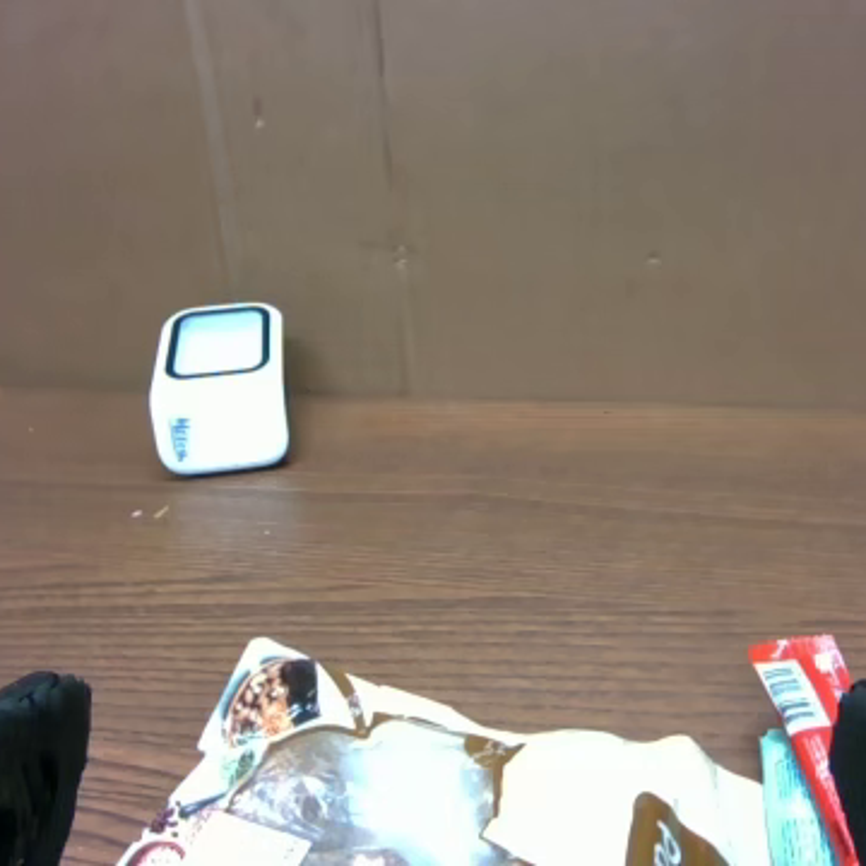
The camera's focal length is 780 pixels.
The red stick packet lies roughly 25 cm from the fingertips.
